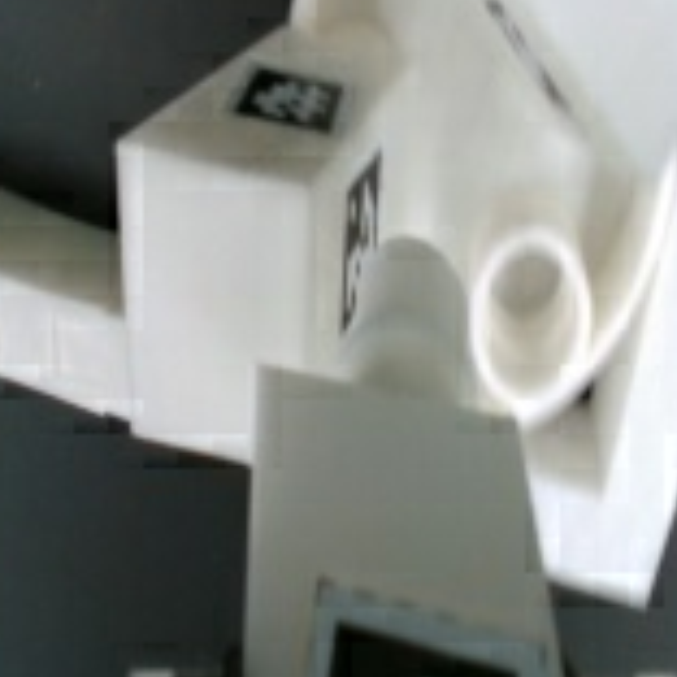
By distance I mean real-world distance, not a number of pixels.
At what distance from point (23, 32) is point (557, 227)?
166 mm

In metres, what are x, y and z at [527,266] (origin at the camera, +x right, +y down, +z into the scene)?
(0.055, -0.012, 0.200)

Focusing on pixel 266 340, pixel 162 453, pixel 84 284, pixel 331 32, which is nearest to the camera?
pixel 266 340

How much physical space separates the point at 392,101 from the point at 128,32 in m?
0.10

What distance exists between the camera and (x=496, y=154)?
19.7 centimetres

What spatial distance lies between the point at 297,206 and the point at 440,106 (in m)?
0.09

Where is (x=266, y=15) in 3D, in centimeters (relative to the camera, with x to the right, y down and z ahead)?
(-2.1, -5.4, 20.6)

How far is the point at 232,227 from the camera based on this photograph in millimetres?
125

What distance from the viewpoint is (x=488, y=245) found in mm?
192

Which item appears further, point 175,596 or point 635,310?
point 175,596

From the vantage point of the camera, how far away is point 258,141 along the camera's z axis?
0.13m

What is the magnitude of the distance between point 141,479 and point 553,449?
149mm

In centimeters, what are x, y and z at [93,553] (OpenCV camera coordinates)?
(-9.6, 4.7, 27.2)

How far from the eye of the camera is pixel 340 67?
0.544 ft

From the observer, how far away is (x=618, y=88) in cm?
10.8

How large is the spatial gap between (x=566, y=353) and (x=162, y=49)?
5.15 inches

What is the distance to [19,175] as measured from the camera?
23.3cm

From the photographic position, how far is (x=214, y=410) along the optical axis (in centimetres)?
13.5

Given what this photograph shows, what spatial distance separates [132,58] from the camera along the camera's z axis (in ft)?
0.71

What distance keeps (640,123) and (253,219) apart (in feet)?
0.21

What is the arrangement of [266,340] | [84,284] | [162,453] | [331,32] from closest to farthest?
[266,340], [331,32], [84,284], [162,453]

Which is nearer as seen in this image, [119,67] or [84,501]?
[119,67]
